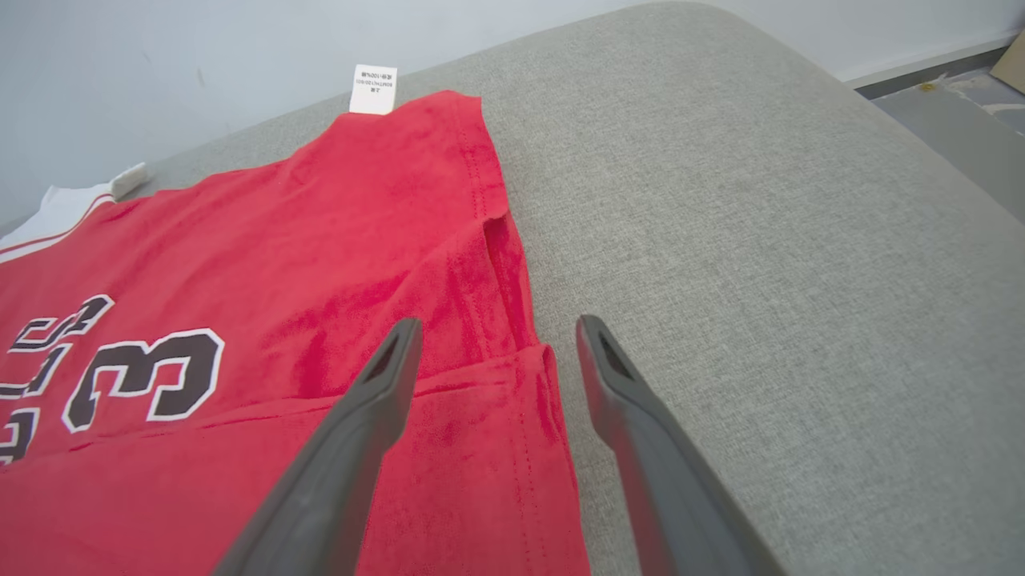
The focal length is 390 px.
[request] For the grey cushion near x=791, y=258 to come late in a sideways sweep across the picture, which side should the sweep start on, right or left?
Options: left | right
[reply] left
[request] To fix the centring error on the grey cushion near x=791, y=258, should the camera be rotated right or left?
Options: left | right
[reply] right
